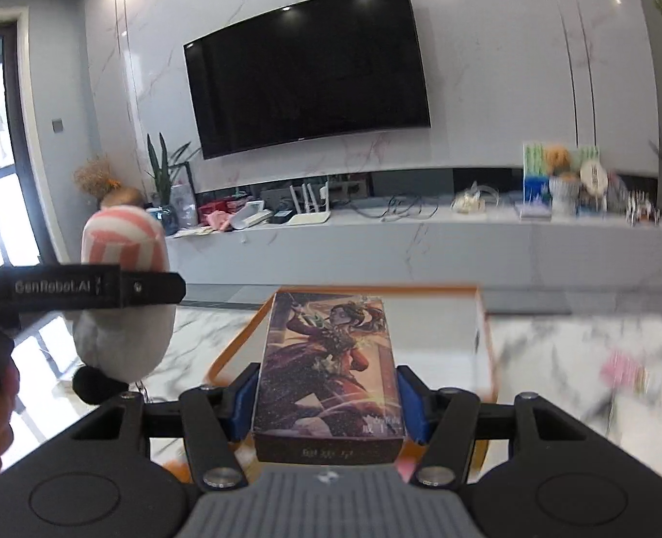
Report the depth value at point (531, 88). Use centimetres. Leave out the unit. 134
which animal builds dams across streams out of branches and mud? a beaver
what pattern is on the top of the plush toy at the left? it has reddish-pink and white stripes.
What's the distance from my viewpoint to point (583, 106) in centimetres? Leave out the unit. 127
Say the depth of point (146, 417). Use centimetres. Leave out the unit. 8
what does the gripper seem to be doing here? holding up a picture-printed box
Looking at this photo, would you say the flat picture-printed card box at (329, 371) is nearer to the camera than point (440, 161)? yes
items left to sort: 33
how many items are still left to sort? there are 33 items left to sort.
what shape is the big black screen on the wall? it's a wide rectangle.
